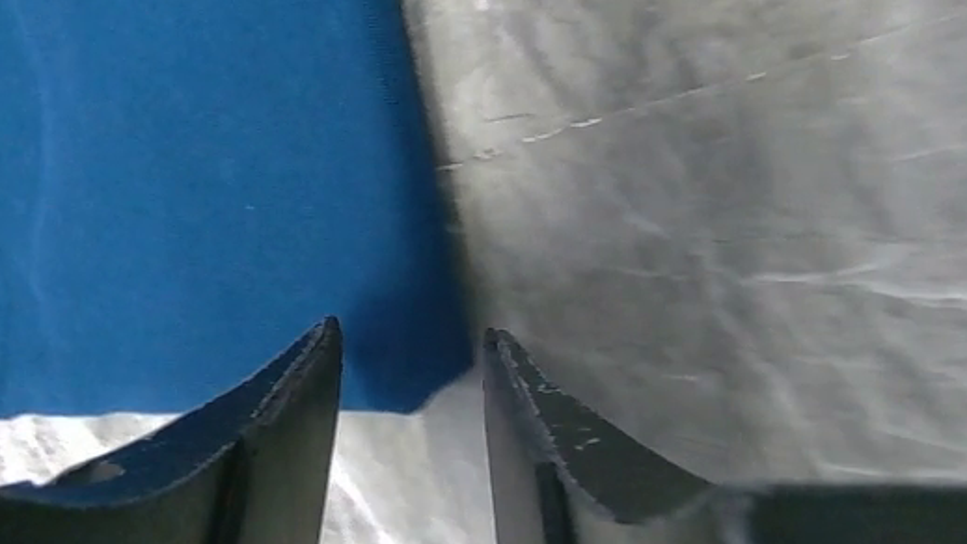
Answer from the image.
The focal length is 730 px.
Input: In the direction the gripper is pointing, how far off is the navy cloth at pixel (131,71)? In mm, please.
Output: 70
Input: If I wanted my jaws lined up with the navy cloth, how far would I slide sideways? In mm, please. Positive means right.
Output: -73
